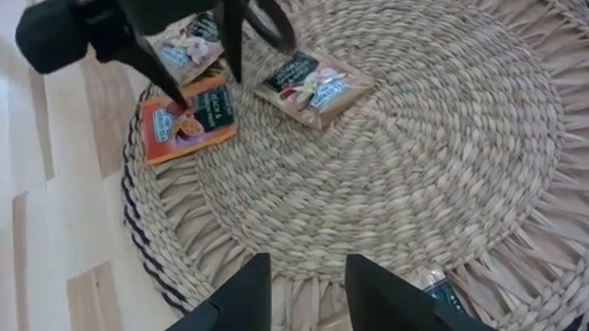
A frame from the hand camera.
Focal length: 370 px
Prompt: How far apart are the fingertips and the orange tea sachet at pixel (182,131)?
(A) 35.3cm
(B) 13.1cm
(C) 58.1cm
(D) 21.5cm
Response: D

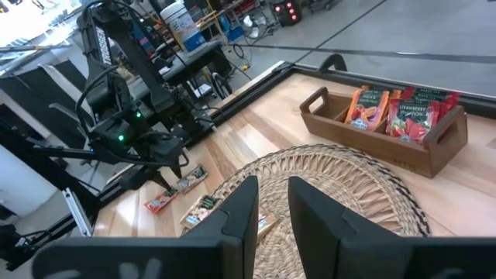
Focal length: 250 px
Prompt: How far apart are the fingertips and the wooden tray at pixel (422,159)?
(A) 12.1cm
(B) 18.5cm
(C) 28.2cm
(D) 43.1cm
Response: C

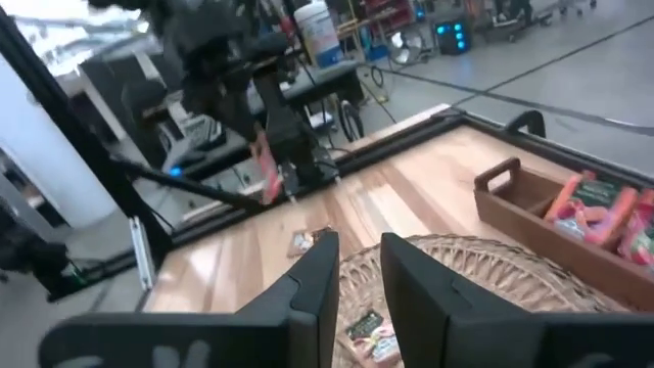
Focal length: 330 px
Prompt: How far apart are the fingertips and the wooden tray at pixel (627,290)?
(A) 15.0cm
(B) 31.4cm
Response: B

